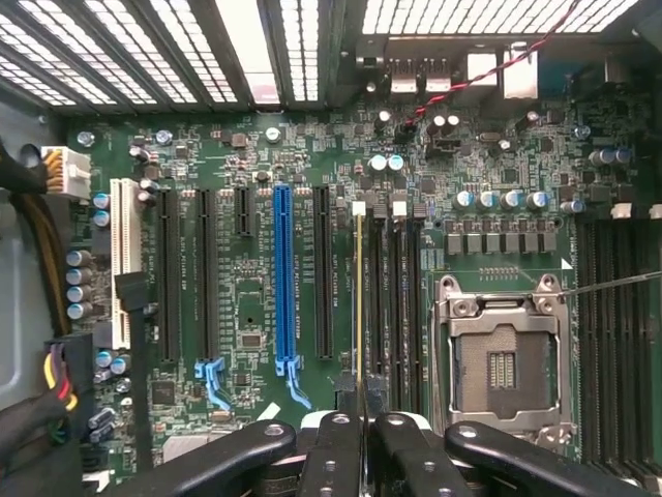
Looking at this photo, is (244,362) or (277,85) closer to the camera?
(277,85)

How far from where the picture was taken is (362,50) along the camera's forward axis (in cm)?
19.1

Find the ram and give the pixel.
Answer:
(359,295)

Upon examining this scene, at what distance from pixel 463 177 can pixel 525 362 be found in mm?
105

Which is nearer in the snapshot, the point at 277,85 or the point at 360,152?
the point at 277,85

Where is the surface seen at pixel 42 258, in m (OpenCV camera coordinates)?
(-0.144, 0.002, 0.202)

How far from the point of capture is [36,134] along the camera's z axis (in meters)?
0.20

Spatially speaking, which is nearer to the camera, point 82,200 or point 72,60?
point 72,60

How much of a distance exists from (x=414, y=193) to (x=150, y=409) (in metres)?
0.18

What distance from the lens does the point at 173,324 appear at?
0.688 ft

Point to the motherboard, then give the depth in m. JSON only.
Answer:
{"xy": [248, 311], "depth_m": 0.217}

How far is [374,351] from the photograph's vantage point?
21.6 cm

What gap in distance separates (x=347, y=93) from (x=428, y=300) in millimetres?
120

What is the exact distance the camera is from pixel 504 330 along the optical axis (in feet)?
0.71

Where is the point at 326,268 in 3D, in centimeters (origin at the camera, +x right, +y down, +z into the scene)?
(-0.2, 0.8, 20.9)

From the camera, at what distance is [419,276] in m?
0.22

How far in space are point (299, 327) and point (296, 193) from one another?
0.07 metres

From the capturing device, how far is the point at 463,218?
0.723 feet

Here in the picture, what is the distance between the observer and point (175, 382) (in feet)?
0.71
